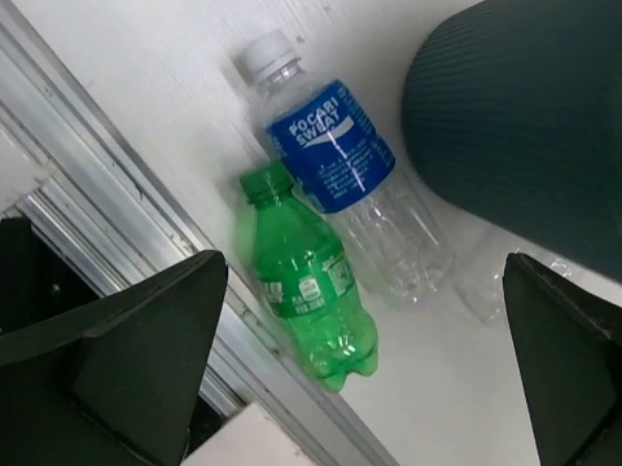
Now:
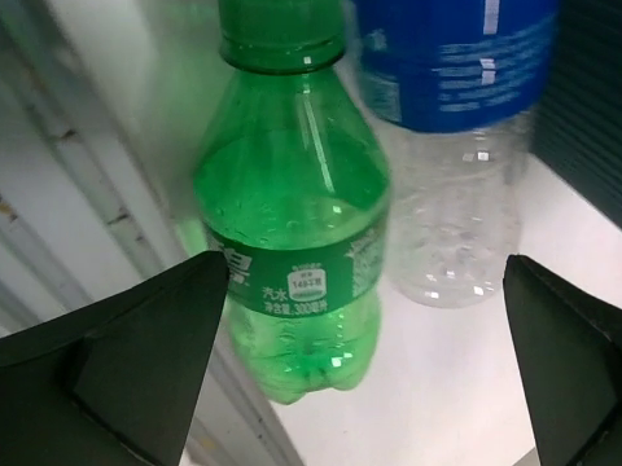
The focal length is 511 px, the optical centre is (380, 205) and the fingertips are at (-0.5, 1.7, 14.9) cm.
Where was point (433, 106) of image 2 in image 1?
[331, 198]
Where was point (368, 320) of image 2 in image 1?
[361, 317]
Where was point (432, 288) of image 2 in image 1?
[410, 295]
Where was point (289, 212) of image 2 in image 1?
[288, 256]
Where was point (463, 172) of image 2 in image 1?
[373, 223]
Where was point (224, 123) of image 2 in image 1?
[257, 230]
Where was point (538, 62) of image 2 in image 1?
[367, 161]
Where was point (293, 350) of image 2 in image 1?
[326, 340]
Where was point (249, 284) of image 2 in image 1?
[285, 300]
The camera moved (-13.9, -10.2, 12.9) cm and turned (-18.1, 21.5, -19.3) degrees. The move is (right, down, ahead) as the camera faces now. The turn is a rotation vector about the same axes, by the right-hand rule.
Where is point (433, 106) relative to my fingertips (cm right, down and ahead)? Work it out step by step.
In image 1: (331, 198)
Lens distortion: small
Corrected for the turn = (331, 198) rotated by (18.1, -21.5, 19.3) degrees = (149, -36)
Parallax in x = 149 − 433 = -284 px
Pixels from centre = 149 − 380 = -231 px
Depth = (focal length × move right − pixels from centre × move ahead) / parallax = (511 × (-13.9) − (-231) × 12.9) / (-284) = (-7102.9 − (-2979.9)) / (-284) = -4123 / (-284) = 14.5 cm
Right of the camera = (x − centre x) × depth / focal length = (433 − 380) × 14.5 / 511 = 1.5 cm
Down from the camera = (y − centre y) × depth / focal length = (106 − 205) × 14.5 / 511 = -2.8 cm
Offset = (right, down, depth) − fingertips = (1.5, -2.8, 14.5) − (-0.5, 1.7, 14.9) = (2.0, -4.5, -0.4) cm
If I closed now, would that point be between the fingertips? no
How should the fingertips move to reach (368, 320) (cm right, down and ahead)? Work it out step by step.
In image 1: (361, 317)
Lens distortion: small
Corrected for the turn = (361, 317) rotated by (18.1, -21.5, 19.3) degrees = (149, 109)
Parallax in x = 149 − 368 = -219 px
Pixels from centre = 149 − 380 = -231 px
Depth = (focal length × move right − pixels from centre × move ahead) / parallax = (511 × (-13.9) − (-231) × 12.9) / (-219) = (-7102.9 − (-2979.9)) / (-219) = -4123 / (-219) = 18.8 cm
Right of the camera = (x − centre x) × depth / focal length = (368 − 380) × 18.8 / 511 = -0.4 cm
Down from the camera = (y − centre y) × depth / focal length = (320 − 205) × 18.8 / 511 = 4.2 cm
Offset = (right, down, depth) − fingertips = (-0.4, 4.2, 18.8) − (-0.5, 1.7, 14.9) = (0.1, 2.5, 3.9) cm
If I closed now, would that point be between the fingertips? no
